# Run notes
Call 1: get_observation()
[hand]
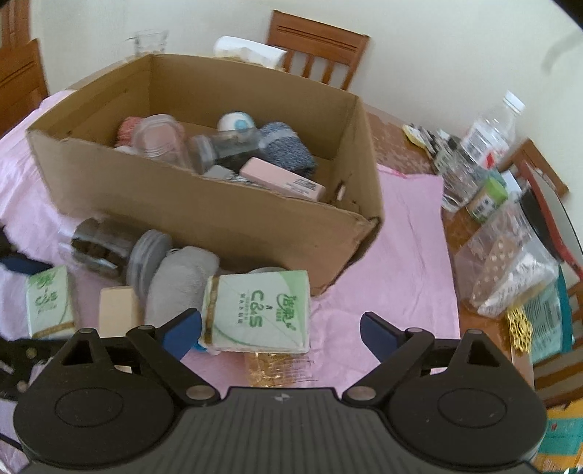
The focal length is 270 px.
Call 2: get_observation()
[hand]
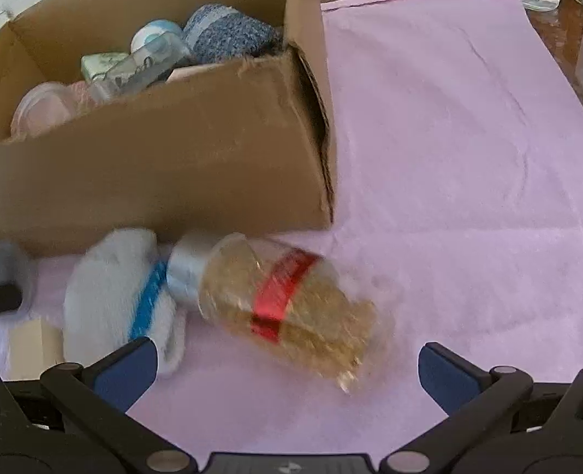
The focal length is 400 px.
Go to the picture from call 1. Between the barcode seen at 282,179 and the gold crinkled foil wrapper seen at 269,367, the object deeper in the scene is the barcode.
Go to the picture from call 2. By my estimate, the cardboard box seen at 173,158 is 15.1 centimeters from the camera.
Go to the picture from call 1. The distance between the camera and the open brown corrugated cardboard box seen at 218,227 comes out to 17.3 centimeters.
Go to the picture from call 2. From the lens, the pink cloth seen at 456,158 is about 20.6 centimeters away.
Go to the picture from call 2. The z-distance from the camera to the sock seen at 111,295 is 16.9 centimeters.
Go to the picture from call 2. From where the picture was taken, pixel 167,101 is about 12.6 centimeters away.
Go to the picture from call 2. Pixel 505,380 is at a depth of 8.1 centimeters.
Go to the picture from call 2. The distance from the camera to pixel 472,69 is 24.1 centimeters.
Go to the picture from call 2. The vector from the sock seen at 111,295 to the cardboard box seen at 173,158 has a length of 6.8 centimeters.
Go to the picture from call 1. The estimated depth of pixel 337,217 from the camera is 15.2 centimeters.
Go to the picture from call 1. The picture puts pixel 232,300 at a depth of 15.6 centimeters.
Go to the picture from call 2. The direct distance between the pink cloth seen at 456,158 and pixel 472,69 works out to 8.6 centimeters.
